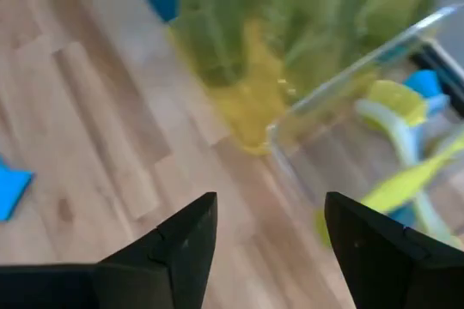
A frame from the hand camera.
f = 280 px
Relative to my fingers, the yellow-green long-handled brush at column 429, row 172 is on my right.
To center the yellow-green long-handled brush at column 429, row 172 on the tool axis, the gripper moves 12.8 centimeters right and 3.3 centimeters down.
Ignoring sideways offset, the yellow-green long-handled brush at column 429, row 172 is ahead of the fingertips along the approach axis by 9.9 centimeters.
